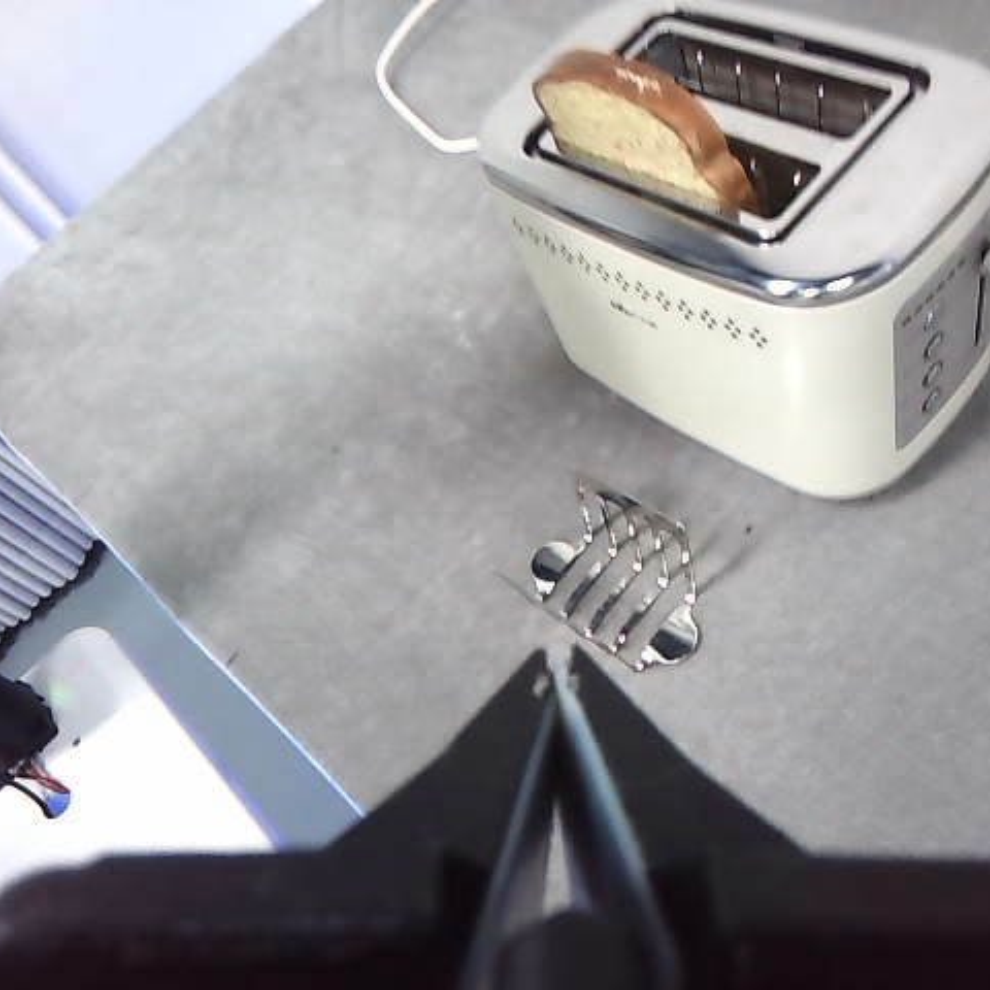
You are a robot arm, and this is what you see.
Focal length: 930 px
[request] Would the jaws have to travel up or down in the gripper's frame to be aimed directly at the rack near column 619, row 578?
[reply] It's down.
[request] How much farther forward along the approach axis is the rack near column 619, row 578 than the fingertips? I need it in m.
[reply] About 0.373 metres.
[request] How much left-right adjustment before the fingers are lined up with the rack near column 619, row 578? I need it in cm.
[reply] It's 3.5 centimetres right.
